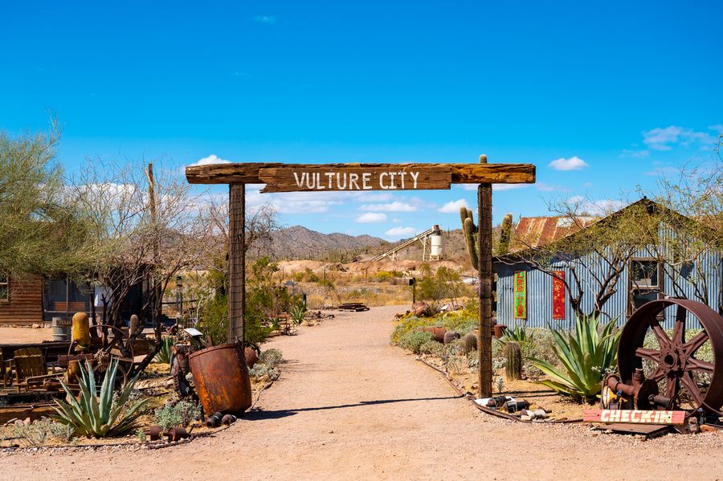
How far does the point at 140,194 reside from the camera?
21.7 metres

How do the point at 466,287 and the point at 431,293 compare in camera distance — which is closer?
the point at 431,293

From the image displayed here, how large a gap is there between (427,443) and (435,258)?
5484 cm

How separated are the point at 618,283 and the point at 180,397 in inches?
514

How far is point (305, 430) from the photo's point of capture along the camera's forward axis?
27.6 feet

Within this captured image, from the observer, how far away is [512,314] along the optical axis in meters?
21.0

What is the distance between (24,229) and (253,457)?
9.21m

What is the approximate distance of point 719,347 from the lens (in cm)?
744

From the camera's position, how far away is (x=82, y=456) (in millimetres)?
7176

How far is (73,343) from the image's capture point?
1039cm

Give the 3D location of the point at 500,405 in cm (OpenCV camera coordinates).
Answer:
(193, 228, 929)

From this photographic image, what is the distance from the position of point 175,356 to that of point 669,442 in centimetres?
666

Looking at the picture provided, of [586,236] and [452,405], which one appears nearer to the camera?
[452,405]

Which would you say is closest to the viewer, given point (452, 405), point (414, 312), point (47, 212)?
point (452, 405)

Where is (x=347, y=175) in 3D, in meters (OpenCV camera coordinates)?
(-0.21, -0.98, 10.06)

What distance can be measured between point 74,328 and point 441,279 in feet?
82.1

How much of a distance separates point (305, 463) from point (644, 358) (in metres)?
4.89

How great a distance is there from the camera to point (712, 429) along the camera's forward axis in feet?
24.4

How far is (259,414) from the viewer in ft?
31.1

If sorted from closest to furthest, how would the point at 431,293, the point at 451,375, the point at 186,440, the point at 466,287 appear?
the point at 186,440
the point at 451,375
the point at 431,293
the point at 466,287

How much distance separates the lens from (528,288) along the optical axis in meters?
20.4

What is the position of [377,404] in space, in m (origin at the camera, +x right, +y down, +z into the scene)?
(0.24, 2.48, 10.12)

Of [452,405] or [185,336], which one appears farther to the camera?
[185,336]
